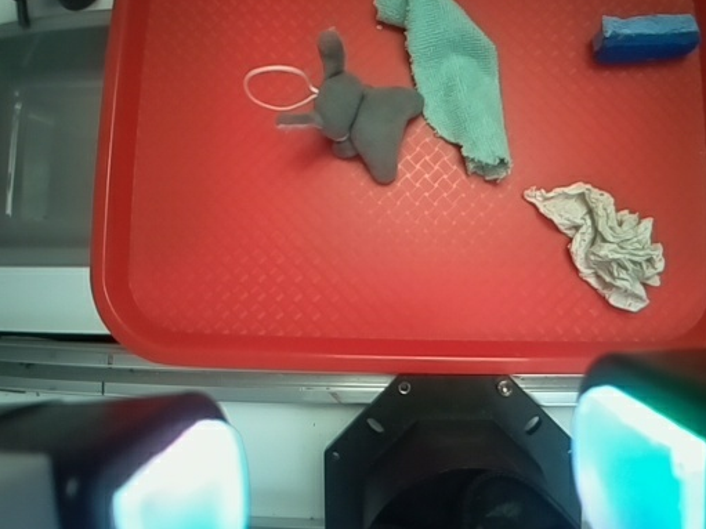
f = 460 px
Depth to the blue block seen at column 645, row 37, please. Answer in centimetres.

28.1cm.

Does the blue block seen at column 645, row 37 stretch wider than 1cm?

Yes.

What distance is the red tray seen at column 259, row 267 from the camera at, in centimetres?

29.1cm.

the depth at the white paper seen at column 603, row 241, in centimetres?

27.4cm.

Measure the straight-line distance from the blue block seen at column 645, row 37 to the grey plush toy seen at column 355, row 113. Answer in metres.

0.191m.

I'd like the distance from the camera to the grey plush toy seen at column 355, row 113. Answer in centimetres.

26.9cm.

